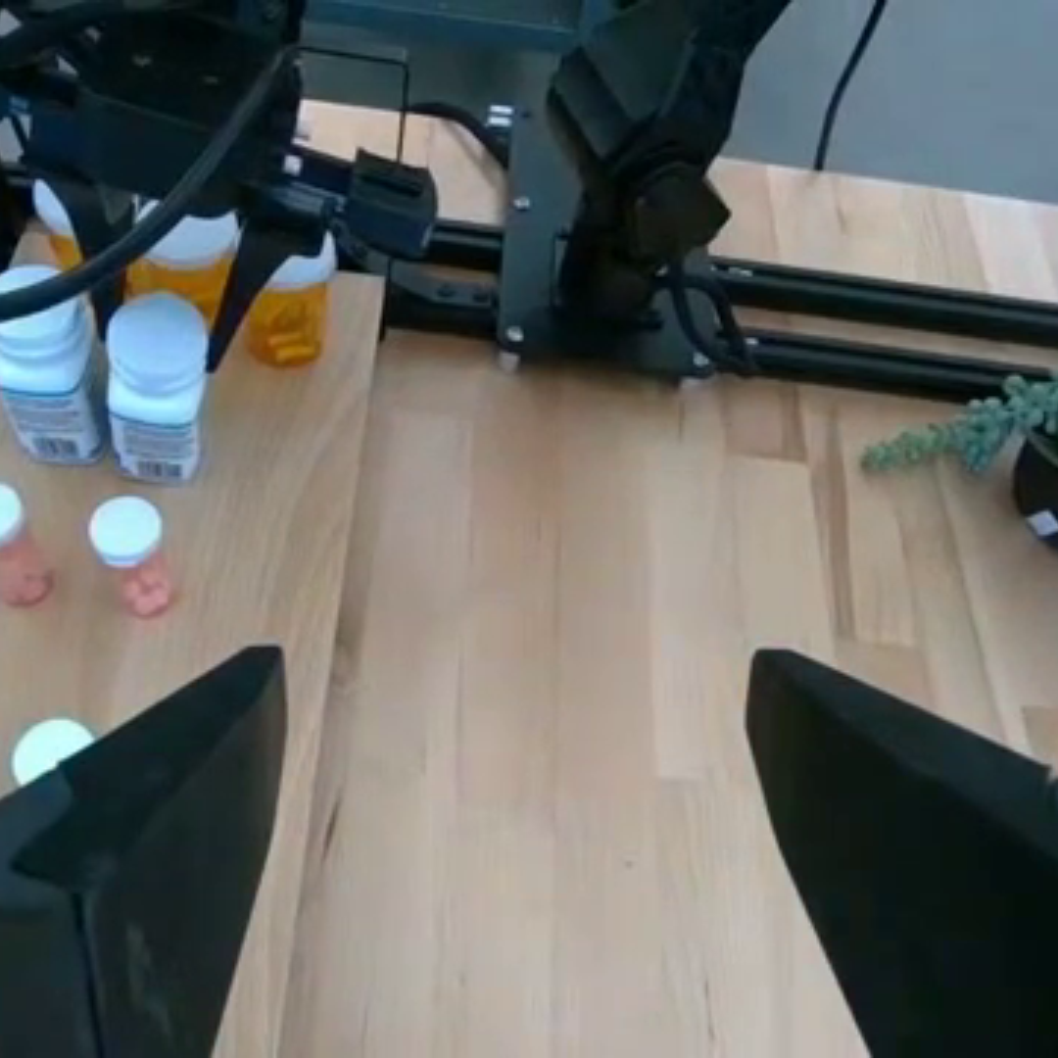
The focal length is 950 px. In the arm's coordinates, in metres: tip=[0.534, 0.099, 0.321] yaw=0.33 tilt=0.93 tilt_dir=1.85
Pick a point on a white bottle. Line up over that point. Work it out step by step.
White bottle: at (154, 327)
Spot straight below the gripper: (395, 997)
Gap right in the image ≈ -0.105 m
Gap up in the image ≈ 0.220 m
Image right, in the arm's axes = (cos(yaw), sin(yaw)) = (cos(0.33), sin(0.33)) = (0.946, 0.324)
Image up, in the arm's axes = (-sin(yaw), cos(yaw)) = (-0.324, 0.946)
Move = gap right × image right + gap up × image up = -0.105 × (0.946, 0.324) + 0.220 × (-0.324, 0.946) = (-0.171, 0.174) m
Target = tip + move = (0.534, 0.099) + (-0.171, 0.174) = (0.363, 0.273) m
Length of the move = √((-0.171)² + 0.174²) = 0.244 m
Lined up already (within 0.02 m)? 0.244 ≥ 0.02, so no
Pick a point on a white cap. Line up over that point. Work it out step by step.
White cap: at (127, 524)
Spot straight below the gripper: (395, 997)
Gap right in the image ≈ -0.109 m
Gap up in the image ≈ 0.147 m
Image right, in the arm's axes = (cos(yaw), sin(yaw)) = (cos(0.33), sin(0.33)) = (0.946, 0.324)
Image up, in the arm's axes = (-sin(yaw), cos(yaw)) = (-0.324, 0.946)
Move = gap right × image right + gap up × image up = -0.109 × (0.946, 0.324) + 0.147 × (-0.324, 0.946) = (-0.151, 0.104) m
Target = tip + move = (0.534, 0.099) + (-0.151, 0.104) = (0.383, 0.203) m
Length of the move = √((-0.151)² + 0.104²) = 0.183 m
Lined up already (within 0.02 m)? 0.183 ≥ 0.02, so no
